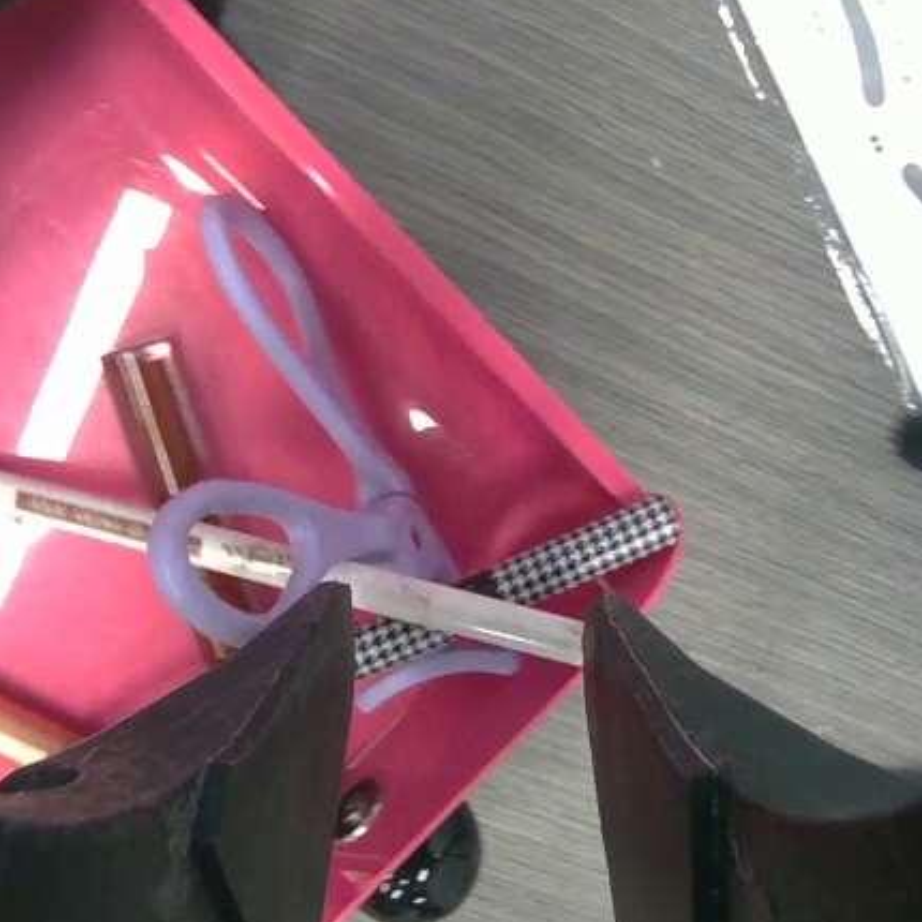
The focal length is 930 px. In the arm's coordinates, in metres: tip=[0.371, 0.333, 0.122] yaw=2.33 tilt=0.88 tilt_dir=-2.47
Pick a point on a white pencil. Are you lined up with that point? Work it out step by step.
White pencil: at (492, 620)
Spot straight below the gripper: (457, 604)
Gap right in the picture ≈ 0.006 m
Gap up in the picture ≈ -0.003 m
Picture right, in the arm's axes = (cos(yaw), sin(yaw)) = (cos(2.33), sin(2.33)) = (-0.688, 0.725)
Picture up, in the arm's axes = (-sin(yaw), cos(yaw)) = (-0.725, -0.688)
Move = gap right × picture right + gap up × picture up = 0.006 × (-0.688, 0.725) + (-0.003) × (-0.725, -0.688) = (-0.002, 0.006) m
New position = tip + move = (0.371, 0.333) + (-0.002, 0.006) = (0.369, 0.339) m
Distance to move = √((-0.002)² + 0.006²) = 0.006 m
Lined up (within 0.02 m)? 0.006 < 0.02, so yes
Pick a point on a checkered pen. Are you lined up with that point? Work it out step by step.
Checkered pen: at (637, 532)
Spot straight below the gripper: (457, 604)
Gap right in the picture ≈ 0.034 m
Gap up in the picture ≈ 0.013 m
Picture right, in the arm's axes = (cos(yaw), sin(yaw)) = (cos(2.33), sin(2.33)) = (-0.688, 0.725)
Picture up, in the arm's axes = (-sin(yaw), cos(yaw)) = (-0.725, -0.688)
Move = gap right × picture right + gap up × picture up = 0.034 × (-0.688, 0.725) + 0.013 × (-0.725, -0.688) = (-0.033, 0.016) m
New position = tip + move = (0.371, 0.333) + (-0.033, 0.016) = (0.338, 0.349) m
Distance to move = √((-0.033)² + 0.016²) = 0.037 m
Lined up (within 0.02 m)? 0.037 ≥ 0.02, so no
